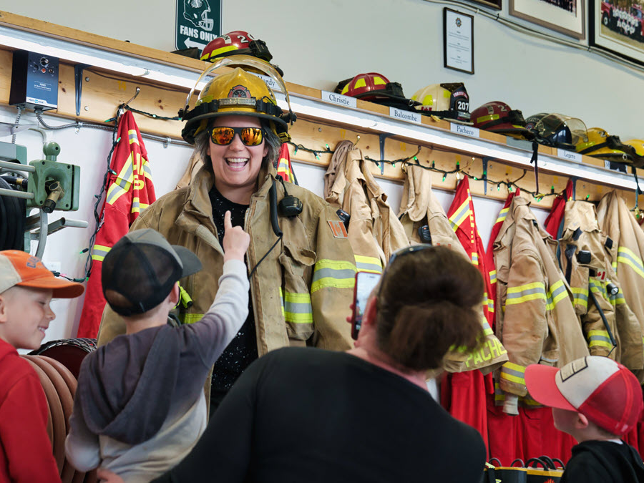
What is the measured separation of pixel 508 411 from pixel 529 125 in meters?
2.07

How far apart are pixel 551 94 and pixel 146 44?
11.7ft

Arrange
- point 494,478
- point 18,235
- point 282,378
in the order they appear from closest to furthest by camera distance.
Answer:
point 282,378 < point 18,235 < point 494,478

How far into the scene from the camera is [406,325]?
1.36 meters

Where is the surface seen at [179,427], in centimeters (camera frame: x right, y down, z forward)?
(-34, 44, 180)

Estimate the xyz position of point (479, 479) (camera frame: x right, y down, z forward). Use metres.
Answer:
(0.31, 0.47, 1.50)

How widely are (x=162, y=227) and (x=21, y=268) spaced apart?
0.57 metres

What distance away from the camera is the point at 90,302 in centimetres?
354

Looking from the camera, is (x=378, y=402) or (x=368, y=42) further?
(x=368, y=42)

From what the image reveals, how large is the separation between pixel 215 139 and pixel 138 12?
2092mm

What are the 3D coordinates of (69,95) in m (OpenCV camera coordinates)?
(-1.26, -0.73, 3.81)

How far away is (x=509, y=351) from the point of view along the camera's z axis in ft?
15.4

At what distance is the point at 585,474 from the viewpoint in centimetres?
229

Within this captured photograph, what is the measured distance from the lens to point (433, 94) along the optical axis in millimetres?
5001

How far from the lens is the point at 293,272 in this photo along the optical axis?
2659 millimetres

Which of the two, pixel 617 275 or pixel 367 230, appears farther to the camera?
pixel 617 275

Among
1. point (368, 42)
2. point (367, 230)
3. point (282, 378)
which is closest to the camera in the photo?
point (282, 378)

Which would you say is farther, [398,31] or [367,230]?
[398,31]

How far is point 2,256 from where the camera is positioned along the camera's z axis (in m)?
2.17

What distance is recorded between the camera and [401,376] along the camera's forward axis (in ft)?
4.65

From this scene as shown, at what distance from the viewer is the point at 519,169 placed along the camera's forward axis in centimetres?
565

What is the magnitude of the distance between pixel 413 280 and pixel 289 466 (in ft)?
1.30

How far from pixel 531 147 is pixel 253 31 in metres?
1.98
